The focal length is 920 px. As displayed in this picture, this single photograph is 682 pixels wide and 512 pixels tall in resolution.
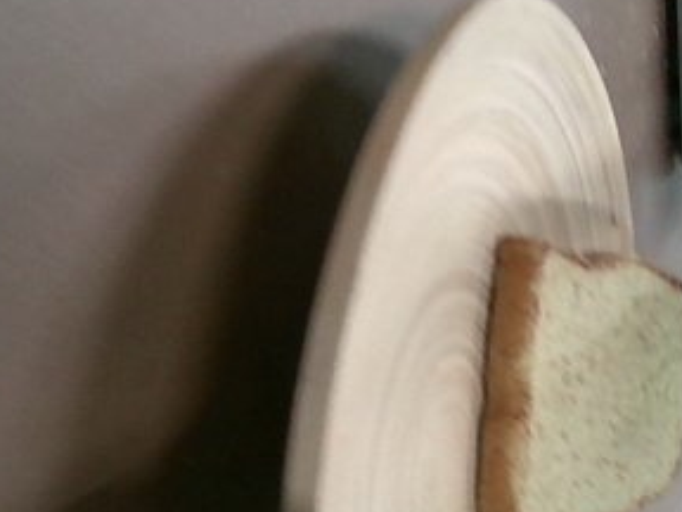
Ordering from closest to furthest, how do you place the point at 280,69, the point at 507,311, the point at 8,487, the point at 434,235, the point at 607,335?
1. the point at 8,487
2. the point at 280,69
3. the point at 434,235
4. the point at 507,311
5. the point at 607,335

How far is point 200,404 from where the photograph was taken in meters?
0.210

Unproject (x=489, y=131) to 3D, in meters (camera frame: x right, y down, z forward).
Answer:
(0.047, -0.039, 0.290)

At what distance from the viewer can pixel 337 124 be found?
26.5cm

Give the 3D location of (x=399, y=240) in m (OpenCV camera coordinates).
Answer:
(0.015, -0.004, 0.232)

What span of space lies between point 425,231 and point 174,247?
86mm

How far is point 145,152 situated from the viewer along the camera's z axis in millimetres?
193

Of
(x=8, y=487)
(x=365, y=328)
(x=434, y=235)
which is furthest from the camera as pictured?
(x=434, y=235)

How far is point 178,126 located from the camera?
0.668 ft

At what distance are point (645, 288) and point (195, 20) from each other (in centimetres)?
23.4

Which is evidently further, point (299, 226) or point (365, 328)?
point (299, 226)

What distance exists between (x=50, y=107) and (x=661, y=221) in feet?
2.084

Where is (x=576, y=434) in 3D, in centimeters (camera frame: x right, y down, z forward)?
(8.9, 6.7, 34.2)

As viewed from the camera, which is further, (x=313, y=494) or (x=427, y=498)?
(x=427, y=498)

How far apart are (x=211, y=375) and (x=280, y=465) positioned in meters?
0.041

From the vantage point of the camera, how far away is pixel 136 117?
19.1 centimetres

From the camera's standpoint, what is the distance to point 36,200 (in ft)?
0.552

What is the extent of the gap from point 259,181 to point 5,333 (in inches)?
3.34

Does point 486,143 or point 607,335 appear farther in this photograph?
point 607,335

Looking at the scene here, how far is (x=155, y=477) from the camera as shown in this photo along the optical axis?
0.646 feet

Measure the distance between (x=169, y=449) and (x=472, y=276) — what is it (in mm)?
139

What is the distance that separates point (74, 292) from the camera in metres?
0.177

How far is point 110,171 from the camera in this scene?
0.185m
